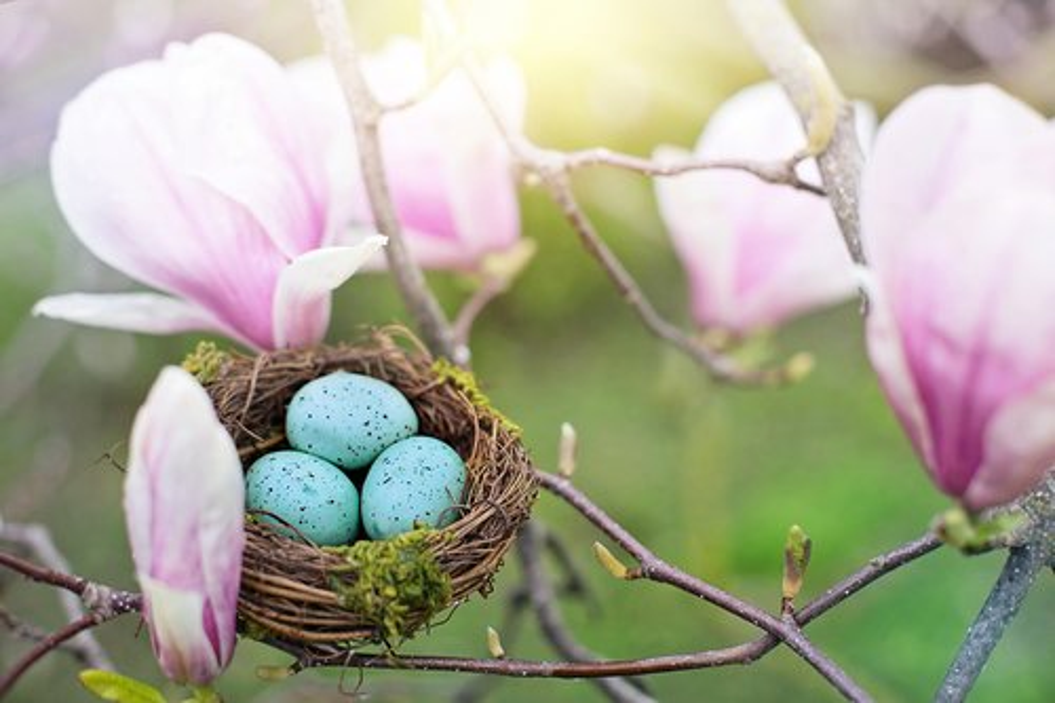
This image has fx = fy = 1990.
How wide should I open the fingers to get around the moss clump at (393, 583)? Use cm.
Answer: 2.5 centimetres
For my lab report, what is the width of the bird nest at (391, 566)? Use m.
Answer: 0.069 metres
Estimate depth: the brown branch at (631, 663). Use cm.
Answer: 42.0 centimetres
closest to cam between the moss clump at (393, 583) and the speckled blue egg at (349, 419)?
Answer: The moss clump
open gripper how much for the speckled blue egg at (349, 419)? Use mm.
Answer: 25 millimetres
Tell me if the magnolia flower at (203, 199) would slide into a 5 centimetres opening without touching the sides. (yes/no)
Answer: No
